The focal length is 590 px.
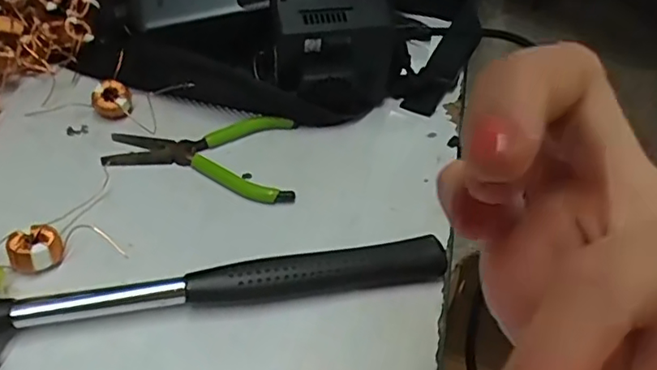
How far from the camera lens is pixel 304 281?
29.2cm

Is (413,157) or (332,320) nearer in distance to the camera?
(332,320)

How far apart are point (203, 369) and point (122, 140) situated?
17.8 centimetres

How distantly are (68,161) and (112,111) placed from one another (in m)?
0.046

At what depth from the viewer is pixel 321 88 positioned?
389mm

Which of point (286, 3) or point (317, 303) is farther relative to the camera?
point (286, 3)

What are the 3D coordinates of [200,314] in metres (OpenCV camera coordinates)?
(-0.061, 0.061, 0.281)

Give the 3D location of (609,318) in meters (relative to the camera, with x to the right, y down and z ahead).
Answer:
(0.054, 0.026, 0.114)

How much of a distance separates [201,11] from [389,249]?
0.733ft

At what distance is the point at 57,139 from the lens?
383mm

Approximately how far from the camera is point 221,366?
0.881 feet

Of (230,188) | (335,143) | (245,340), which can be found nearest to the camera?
(245,340)

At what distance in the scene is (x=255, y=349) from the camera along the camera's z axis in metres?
0.275

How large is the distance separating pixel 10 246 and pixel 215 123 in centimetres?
15.8

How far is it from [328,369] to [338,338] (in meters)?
0.016

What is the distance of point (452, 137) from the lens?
0.415 m

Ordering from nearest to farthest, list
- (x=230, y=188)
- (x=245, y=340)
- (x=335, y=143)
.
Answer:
(x=245, y=340) < (x=230, y=188) < (x=335, y=143)

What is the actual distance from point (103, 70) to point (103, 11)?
62mm

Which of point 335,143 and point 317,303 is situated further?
point 335,143

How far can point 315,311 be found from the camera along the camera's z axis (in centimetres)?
28.8

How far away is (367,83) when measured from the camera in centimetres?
41.2

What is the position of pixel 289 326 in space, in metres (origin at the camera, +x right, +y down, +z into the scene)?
(-0.019, 0.067, 0.282)

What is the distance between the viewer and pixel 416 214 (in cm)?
35.4
